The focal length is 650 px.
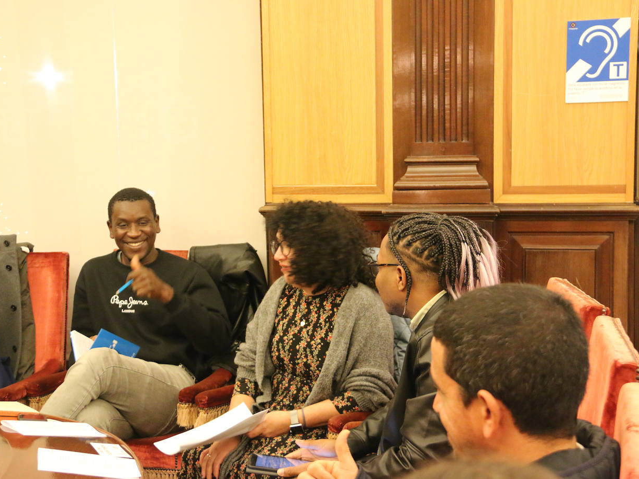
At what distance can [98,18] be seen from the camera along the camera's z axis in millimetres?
3520

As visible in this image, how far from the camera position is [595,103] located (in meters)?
2.65

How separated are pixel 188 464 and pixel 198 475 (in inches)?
2.0

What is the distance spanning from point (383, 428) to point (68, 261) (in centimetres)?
216

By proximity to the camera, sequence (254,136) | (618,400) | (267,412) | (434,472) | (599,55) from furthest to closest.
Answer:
1. (254,136)
2. (599,55)
3. (267,412)
4. (618,400)
5. (434,472)

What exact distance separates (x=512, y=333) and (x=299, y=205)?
149 centimetres

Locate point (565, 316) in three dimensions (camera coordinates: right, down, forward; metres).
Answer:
(0.39, 0.12, 1.02)

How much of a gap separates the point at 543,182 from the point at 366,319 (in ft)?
3.45

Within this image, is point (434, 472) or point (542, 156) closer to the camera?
point (434, 472)

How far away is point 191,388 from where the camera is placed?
2.47m

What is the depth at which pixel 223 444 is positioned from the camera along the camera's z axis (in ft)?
6.99

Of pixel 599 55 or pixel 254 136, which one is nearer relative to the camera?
pixel 599 55

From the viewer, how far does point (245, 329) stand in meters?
3.03

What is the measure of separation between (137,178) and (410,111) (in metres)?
1.61

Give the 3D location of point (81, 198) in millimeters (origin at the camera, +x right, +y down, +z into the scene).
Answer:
(-1337, -228, 3628)

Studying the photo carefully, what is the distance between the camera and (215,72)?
342cm

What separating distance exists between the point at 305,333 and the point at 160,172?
1657 millimetres

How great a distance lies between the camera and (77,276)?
3.64 meters

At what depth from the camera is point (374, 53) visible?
2800 mm

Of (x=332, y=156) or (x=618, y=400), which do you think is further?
(x=332, y=156)

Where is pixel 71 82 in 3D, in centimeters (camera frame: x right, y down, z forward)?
(-137, -87, 358)

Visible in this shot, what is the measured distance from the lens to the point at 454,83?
2717mm

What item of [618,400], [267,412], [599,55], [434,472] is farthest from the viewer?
[599,55]
